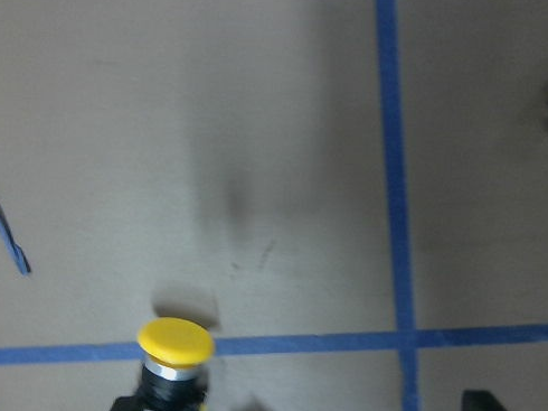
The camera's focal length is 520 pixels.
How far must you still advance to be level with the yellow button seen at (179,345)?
9.2 centimetres
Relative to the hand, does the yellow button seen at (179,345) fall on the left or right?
Left
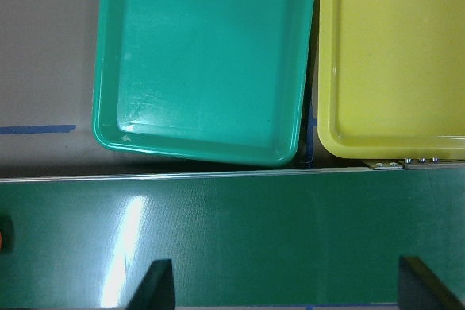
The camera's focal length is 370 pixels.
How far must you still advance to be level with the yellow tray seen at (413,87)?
30.5 centimetres
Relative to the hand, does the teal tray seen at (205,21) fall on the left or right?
Left
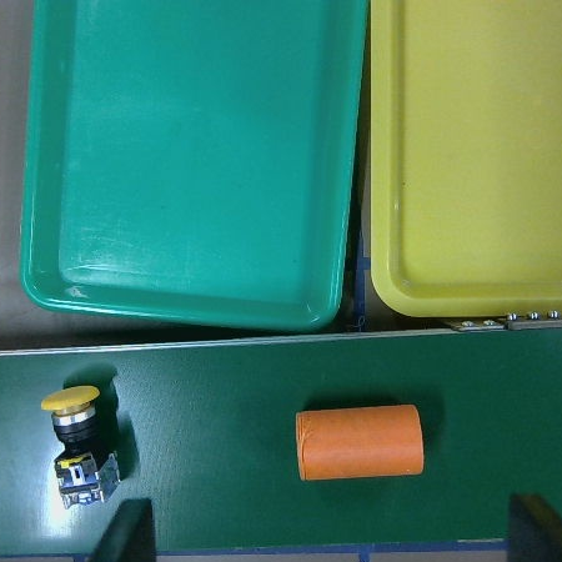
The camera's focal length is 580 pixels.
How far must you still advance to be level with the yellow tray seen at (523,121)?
31.3 centimetres
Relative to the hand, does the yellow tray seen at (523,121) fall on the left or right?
Right
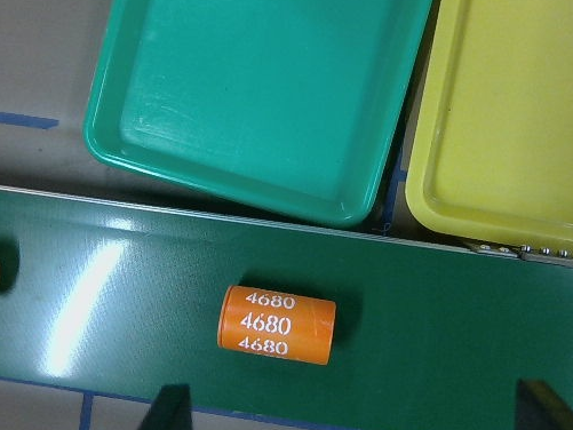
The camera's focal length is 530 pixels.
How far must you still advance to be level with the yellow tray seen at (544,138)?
30.9 centimetres
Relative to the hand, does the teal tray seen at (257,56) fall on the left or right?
Left
